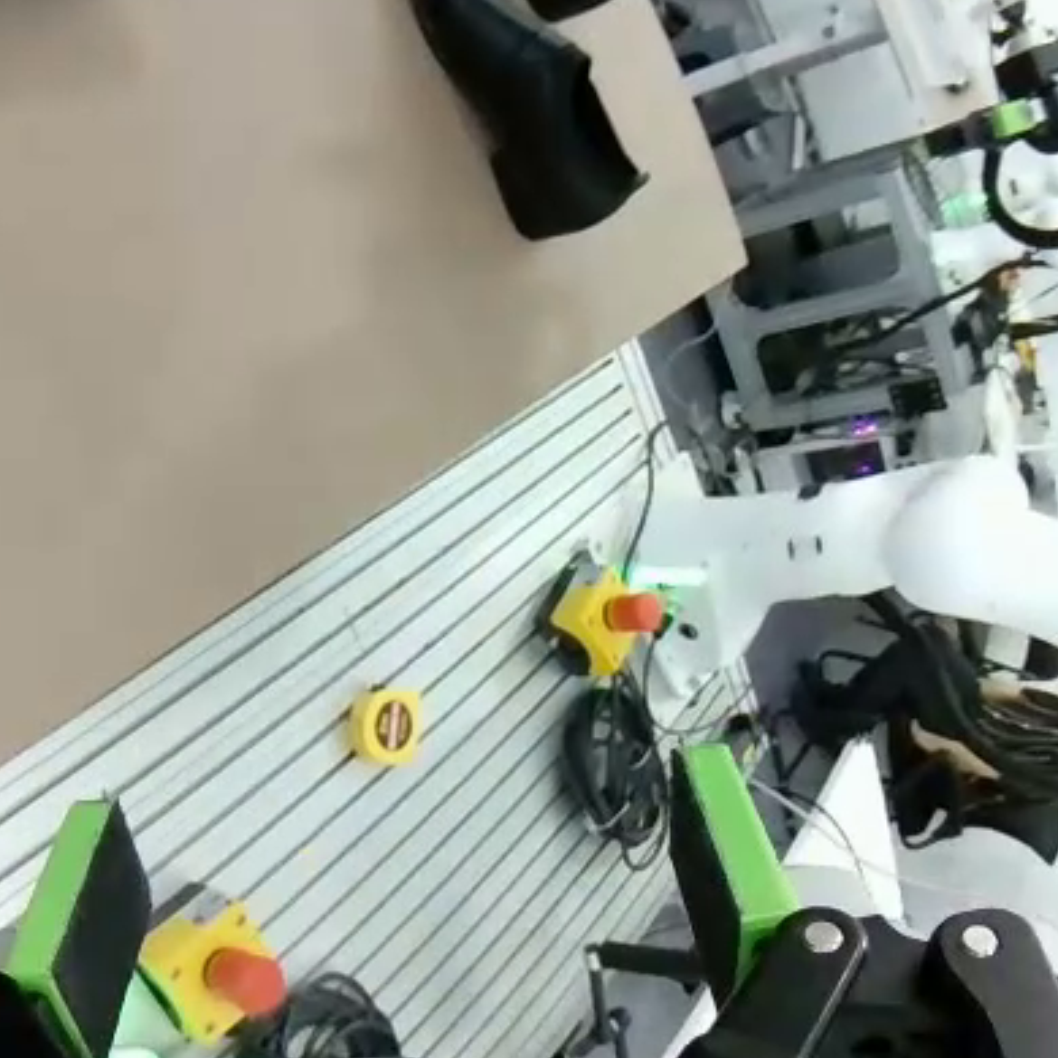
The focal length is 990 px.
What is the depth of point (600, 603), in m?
0.889
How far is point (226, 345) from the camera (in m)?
0.538
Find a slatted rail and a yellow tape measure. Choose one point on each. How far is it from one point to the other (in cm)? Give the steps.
Slatted rail: at (329, 774), depth ~ 73.3 cm
Yellow tape measure: at (386, 725), depth ~ 75.6 cm
Offset in the image plane ~ 5.5 cm
Depth offset = 75.6 - 73.3 = 2.3 cm
Distance = sqrt(offset in the image plane**2 + depth offset**2) = sqrt(5.5**2 + 2.3**2) = 6.0 cm
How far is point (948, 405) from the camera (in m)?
2.379
